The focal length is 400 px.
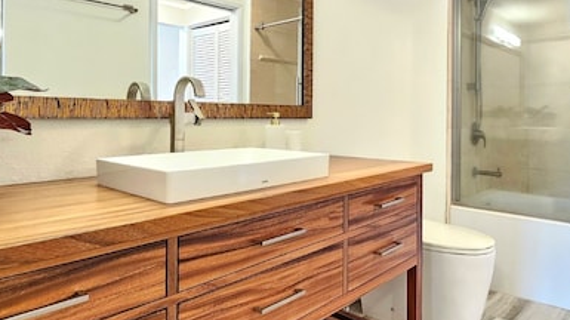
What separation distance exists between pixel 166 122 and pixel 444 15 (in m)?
1.88

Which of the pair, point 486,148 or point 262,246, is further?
point 486,148

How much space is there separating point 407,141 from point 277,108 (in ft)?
3.90

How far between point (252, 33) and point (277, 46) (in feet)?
0.44

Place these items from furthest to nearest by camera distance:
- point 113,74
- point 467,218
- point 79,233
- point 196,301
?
point 467,218 → point 113,74 → point 196,301 → point 79,233

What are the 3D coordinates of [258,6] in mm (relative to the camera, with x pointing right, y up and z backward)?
(-108, 661, -1710)

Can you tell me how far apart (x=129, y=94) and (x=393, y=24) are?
1674 mm

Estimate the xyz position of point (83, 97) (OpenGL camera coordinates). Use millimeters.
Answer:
(-595, 195, -1284)

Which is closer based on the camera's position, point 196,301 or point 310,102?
point 196,301

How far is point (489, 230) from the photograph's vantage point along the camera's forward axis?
2.35 metres

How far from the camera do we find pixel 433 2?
245cm

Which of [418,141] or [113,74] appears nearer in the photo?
[113,74]

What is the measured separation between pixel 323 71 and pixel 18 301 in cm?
158

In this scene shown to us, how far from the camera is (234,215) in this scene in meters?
0.88

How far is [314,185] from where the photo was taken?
3.49 feet

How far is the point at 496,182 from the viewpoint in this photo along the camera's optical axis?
2.56 meters

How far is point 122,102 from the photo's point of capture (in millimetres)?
1351

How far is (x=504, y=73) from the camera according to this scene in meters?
2.50

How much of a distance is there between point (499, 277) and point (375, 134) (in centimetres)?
111

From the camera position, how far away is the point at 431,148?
254 centimetres

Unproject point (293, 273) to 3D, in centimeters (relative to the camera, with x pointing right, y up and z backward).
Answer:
(3, -28, -106)

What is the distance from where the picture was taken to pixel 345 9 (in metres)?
2.06

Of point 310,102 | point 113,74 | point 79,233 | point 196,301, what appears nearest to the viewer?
point 79,233
